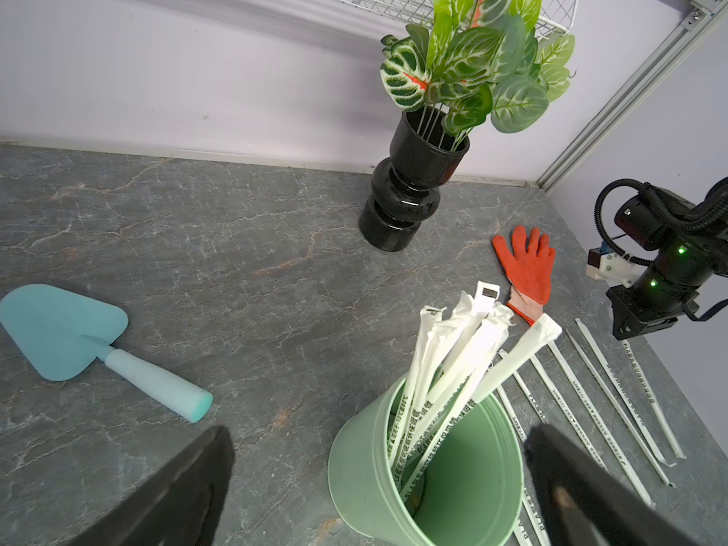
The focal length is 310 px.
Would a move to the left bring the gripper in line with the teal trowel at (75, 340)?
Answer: Yep.
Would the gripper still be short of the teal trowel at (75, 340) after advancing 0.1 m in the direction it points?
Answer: Yep.
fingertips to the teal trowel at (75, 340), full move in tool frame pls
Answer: 0.280 m left; 0.098 m down; 0.166 m forward.
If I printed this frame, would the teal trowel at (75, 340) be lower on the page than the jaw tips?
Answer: Nope.
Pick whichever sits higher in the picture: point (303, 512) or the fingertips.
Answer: The fingertips.
